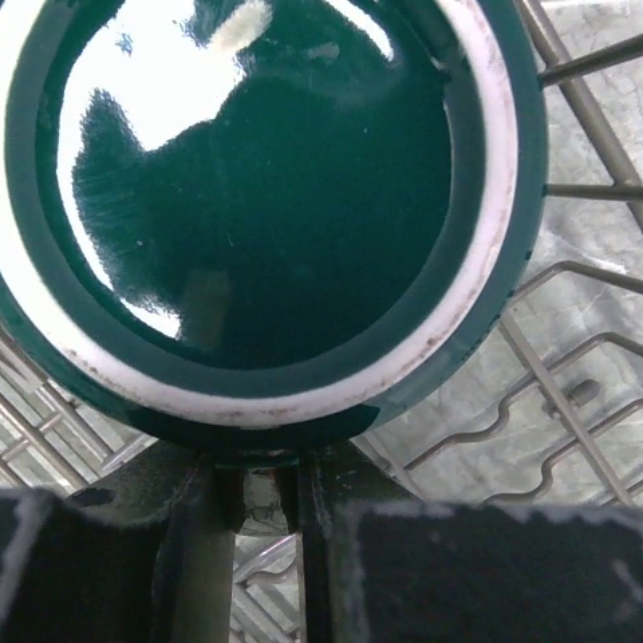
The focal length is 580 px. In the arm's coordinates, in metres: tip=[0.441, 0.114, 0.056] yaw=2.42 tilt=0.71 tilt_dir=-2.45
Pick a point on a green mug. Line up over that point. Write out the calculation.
Green mug: pixel (248, 168)
Spot straight below the gripper: (272, 393)
Offset right in the picture ≈ -0.008 m
Offset up in the picture ≈ 0.052 m
Picture right, in the arm's axes = (cos(yaw), sin(yaw)) = (cos(2.42), sin(2.42)) = (-0.751, 0.661)
Picture up, in the arm's axes = (-sin(yaw), cos(yaw)) = (-0.661, -0.751)
Move = offset right · picture right + offset up · picture up = -0.008 · (-0.751, 0.661) + 0.052 · (-0.661, -0.751) = (-0.028, -0.044) m
Target = tip + move = (0.441, 0.114) + (-0.028, -0.044) = (0.413, 0.070) m
Length of the move = √((-0.028)² + (-0.044)²) = 0.052 m
Already lined up (within 0.02 m)? 0.052 ≥ 0.02, so no
